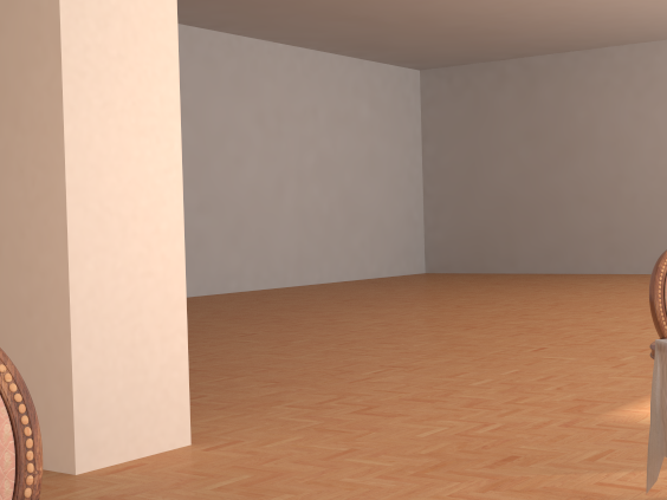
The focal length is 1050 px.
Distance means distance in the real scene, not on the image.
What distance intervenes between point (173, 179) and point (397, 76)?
15.5 m

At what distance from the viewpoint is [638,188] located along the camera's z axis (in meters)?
17.9

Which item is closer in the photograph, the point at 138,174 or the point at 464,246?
the point at 138,174

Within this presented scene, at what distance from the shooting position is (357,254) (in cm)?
1890

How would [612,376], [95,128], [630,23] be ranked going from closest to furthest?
[95,128], [612,376], [630,23]

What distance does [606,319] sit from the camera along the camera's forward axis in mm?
10147

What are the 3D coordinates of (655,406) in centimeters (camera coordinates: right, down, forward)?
(84, 41, 270)

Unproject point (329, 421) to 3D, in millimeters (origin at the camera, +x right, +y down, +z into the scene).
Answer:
(-19, 876, 5374)

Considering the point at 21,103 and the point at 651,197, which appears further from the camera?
the point at 651,197

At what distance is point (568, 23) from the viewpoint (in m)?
15.9

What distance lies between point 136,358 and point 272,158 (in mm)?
12566

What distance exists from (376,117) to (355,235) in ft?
7.57

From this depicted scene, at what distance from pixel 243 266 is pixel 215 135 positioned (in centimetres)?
208

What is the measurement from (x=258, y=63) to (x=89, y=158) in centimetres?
1262

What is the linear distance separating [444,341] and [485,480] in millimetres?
4790

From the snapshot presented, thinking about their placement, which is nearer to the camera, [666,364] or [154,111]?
[666,364]

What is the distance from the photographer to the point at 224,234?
16179 mm

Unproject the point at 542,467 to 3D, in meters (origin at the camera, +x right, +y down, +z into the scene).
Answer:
(0.84, 0.88, 4.19)

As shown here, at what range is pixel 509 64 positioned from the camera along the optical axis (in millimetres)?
19376

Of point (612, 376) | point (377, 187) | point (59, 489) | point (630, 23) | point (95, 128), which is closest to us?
point (59, 489)

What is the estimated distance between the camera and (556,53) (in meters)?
18.8

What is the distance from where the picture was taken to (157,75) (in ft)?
15.7

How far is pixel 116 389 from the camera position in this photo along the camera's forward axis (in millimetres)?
4575
